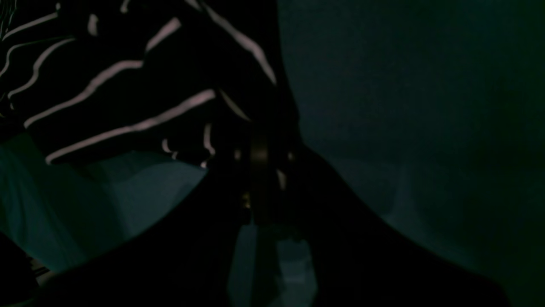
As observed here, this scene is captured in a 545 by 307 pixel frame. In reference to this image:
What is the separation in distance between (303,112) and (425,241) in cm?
7.8

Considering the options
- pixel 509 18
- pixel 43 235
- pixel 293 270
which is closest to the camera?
pixel 509 18

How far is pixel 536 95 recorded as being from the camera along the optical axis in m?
0.080

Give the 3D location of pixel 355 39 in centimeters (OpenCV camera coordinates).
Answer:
(3.5, -4.8, 9.7)

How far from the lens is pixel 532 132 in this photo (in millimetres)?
82

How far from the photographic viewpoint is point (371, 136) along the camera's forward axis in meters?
0.102

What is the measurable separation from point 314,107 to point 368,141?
2.8cm

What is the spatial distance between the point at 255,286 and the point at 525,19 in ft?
0.559

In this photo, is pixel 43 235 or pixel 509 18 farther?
pixel 43 235

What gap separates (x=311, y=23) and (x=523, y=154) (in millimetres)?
96

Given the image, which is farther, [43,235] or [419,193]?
[43,235]

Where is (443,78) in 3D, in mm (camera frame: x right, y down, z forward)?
(65, -29, 89)

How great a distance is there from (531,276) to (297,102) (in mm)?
117

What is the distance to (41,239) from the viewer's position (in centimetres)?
25.0

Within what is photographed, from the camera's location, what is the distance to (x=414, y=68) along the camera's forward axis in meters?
0.092

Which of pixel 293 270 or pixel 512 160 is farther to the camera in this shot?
pixel 293 270

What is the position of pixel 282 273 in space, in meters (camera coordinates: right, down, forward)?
(0.005, 0.068, 0.131)

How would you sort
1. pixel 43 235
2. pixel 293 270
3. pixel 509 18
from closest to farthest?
pixel 509 18
pixel 293 270
pixel 43 235

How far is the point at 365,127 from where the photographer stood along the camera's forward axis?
0.335 ft

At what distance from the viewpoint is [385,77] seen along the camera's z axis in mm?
96

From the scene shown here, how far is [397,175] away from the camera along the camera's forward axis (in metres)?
0.101

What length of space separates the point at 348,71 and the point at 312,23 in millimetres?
27

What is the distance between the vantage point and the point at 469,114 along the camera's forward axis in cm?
8.8
